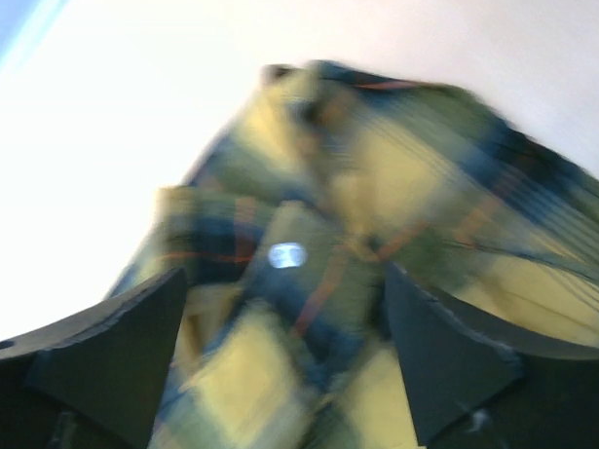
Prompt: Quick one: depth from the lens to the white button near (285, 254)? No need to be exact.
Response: ~19 centimetres

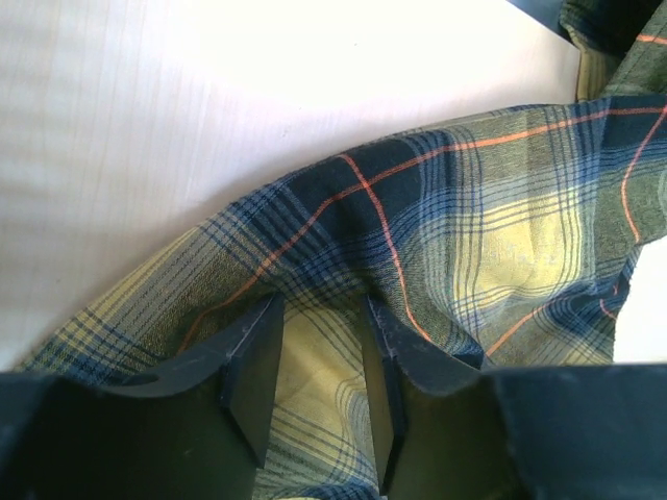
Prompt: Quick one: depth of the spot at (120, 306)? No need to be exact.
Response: ~12 centimetres

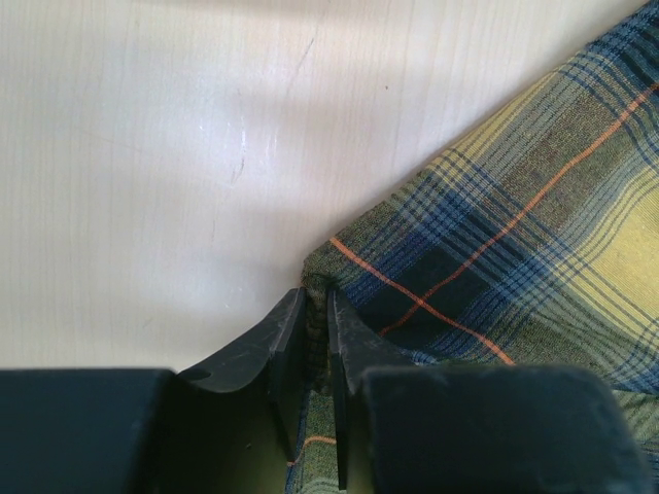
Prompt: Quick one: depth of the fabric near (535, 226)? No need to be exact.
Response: ~14 centimetres

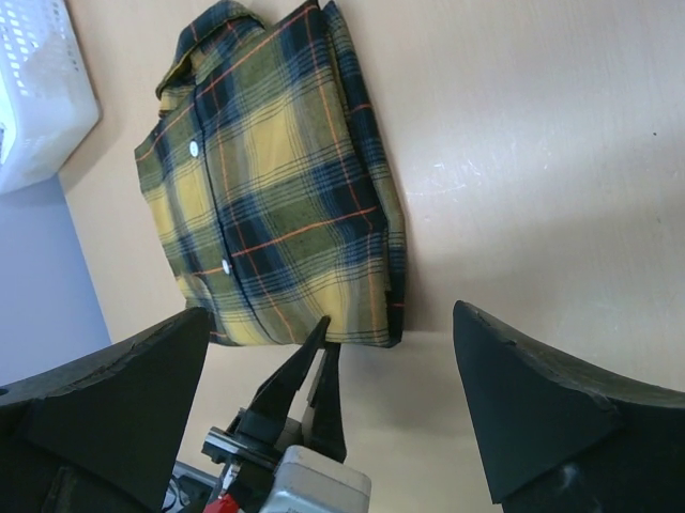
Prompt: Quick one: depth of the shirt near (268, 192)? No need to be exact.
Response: ~32 centimetres

